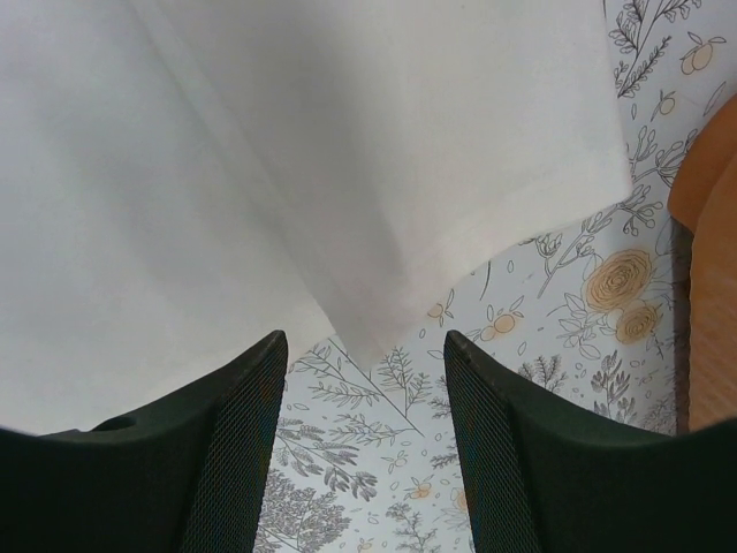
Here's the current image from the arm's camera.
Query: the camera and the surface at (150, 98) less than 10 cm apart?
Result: Nope.
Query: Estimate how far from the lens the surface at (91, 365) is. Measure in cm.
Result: Around 19.6 cm.
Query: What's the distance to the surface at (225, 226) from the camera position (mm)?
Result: Around 176 mm.
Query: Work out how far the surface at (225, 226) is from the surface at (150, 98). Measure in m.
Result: Around 0.051 m.
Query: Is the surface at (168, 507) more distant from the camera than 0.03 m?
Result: Yep.
